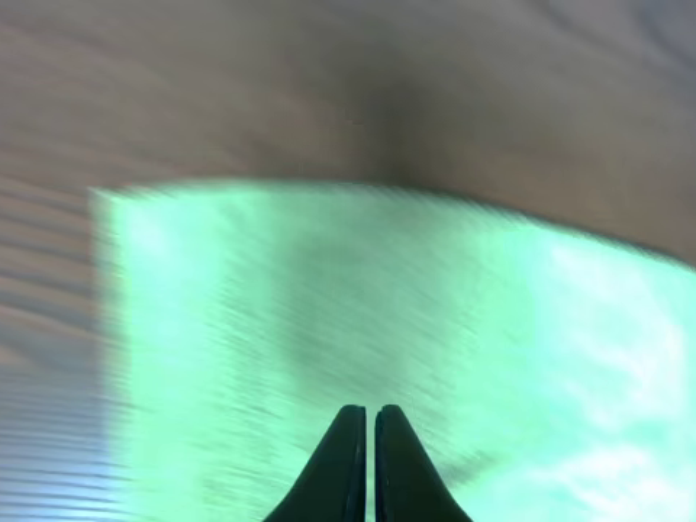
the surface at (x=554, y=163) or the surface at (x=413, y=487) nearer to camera The surface at (x=413, y=487) is the nearer one.
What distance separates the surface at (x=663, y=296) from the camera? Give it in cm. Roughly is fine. Somewhere near 26 centimetres.
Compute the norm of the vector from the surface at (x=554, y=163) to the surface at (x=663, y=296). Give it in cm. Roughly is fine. ~10 centimetres
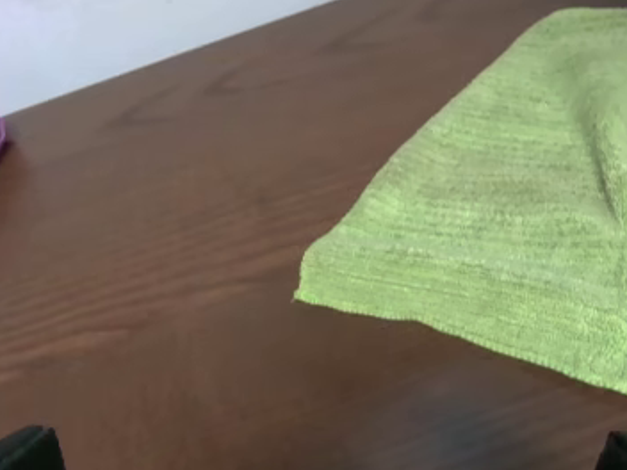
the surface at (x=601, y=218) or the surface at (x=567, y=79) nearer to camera The surface at (x=601, y=218) is the nearer one.
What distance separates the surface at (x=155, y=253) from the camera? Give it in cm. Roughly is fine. Somewhere near 37 centimetres.
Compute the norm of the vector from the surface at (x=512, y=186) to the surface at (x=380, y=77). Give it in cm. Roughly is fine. ~17 centimetres
